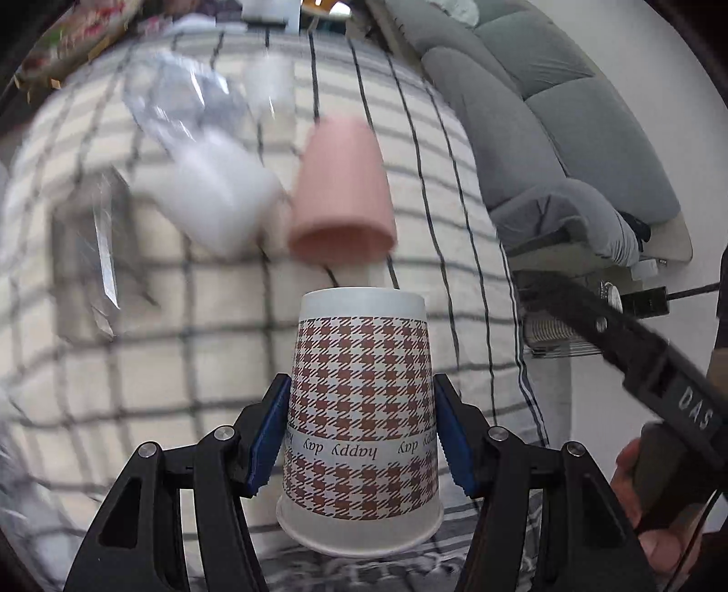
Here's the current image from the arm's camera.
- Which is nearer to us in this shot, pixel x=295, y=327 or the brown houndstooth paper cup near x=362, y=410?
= brown houndstooth paper cup near x=362, y=410
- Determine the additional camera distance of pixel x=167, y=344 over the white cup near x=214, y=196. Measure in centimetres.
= 2.5
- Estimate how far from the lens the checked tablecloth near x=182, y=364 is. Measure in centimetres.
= 15.7
